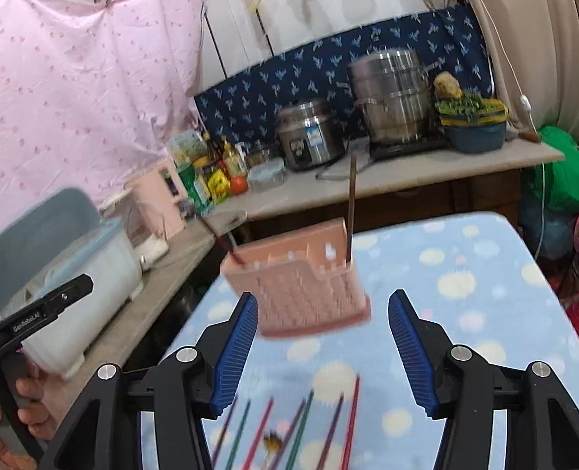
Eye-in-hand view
Prompt: Compared with the spot at pixel column 374, row 396, is the spot at pixel column 405, row 348 closer to the camera? Format: JSON
Response: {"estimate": true}

Prompt: The spot at pixel column 401, row 261 — depth? (in centimetres) A rough figure will do. Format: JSON
Response: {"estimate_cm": 50}

Prompt: Guess how far the spot at pixel column 303, row 5 is from the lens. (in centimetres) A rough figure will do. Format: JSON
Response: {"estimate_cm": 108}

